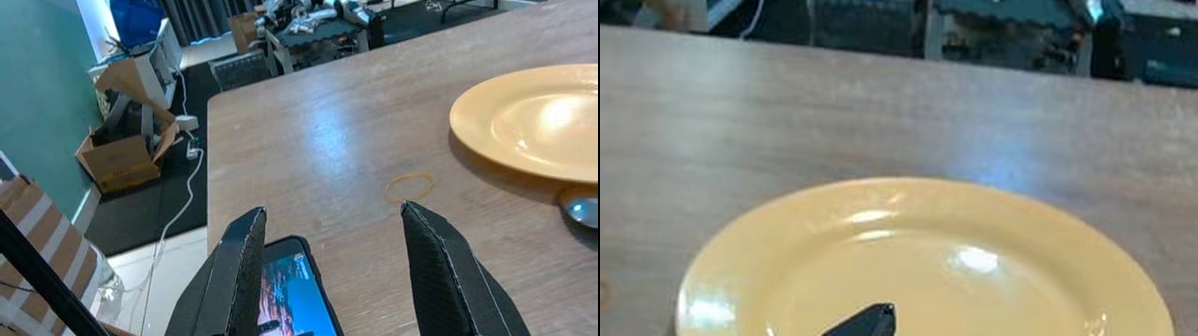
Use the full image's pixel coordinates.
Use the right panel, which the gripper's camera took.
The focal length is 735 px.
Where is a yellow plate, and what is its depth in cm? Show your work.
Pixel: (926, 318)
Edges: (677, 332), (1175, 332)
Apparent size = 1175 - 677 = 498 px
Real size: about 20.1 cm
Depth = focal length * real size / apparent size = 735 * 20.1 / 498 = 29.7 cm
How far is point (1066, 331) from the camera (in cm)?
31.3
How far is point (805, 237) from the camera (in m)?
0.346
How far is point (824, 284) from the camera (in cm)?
32.2
